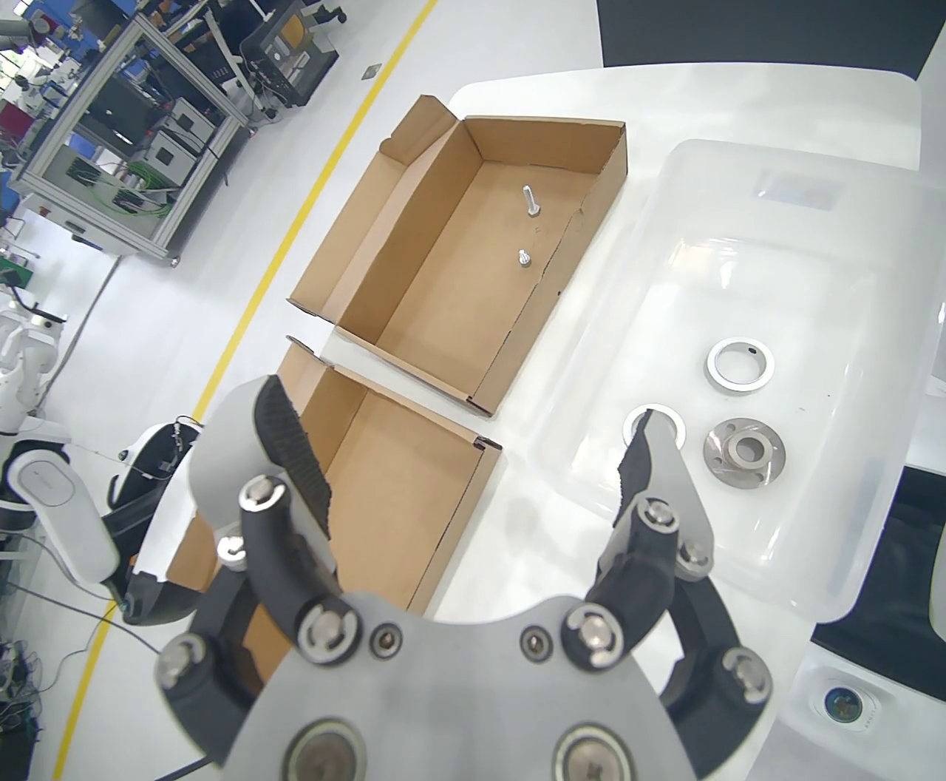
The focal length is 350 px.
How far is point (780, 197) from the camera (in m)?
0.272
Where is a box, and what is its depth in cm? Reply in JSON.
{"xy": [418, 275], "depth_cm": 48.3}
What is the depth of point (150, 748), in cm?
137.8
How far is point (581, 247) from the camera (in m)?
0.373
